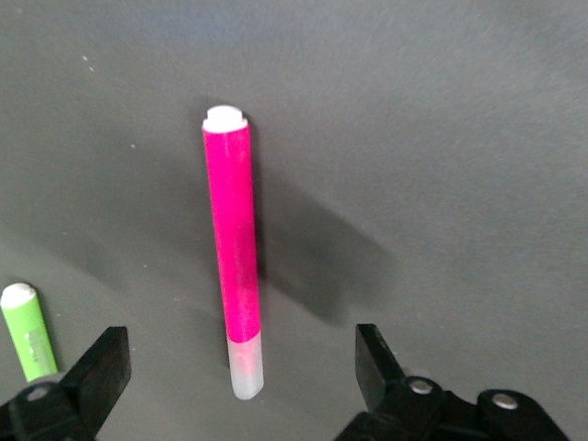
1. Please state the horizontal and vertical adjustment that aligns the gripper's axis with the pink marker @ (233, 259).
Slide 0.3cm left and 4.2cm up.
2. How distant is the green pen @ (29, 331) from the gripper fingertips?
The green pen @ (29, 331) is 12.2cm away.
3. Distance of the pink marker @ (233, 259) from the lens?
Estimated at 14.7cm.
